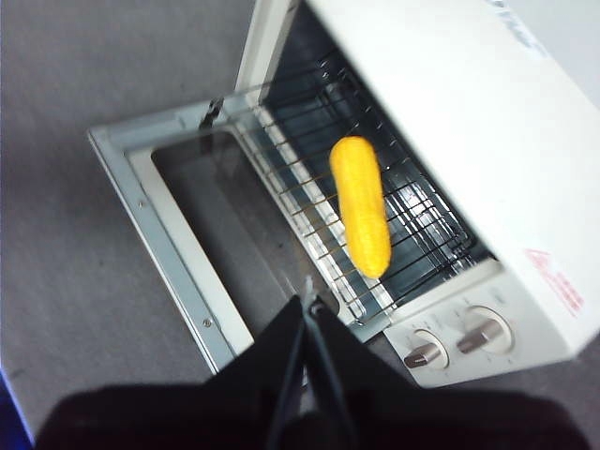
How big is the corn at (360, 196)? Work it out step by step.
Physical size ≈ 12.9 cm
Edge pixels: (349, 137), (377, 278)
Size in pixels = √((377 - 349)² + (278 - 137)²) = 144 px
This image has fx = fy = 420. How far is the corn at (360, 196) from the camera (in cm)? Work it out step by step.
Depth = focal length × physical size / size in pixels = 420 × 12.9 / 144 = 37.6 cm
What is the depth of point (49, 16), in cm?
47.9
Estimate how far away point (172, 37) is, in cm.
52.1
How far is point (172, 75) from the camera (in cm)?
49.7
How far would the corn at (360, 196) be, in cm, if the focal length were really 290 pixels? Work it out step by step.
Depth = focal length × physical size / size in pixels = 290 × 12.9 / 144 = 26.0 cm
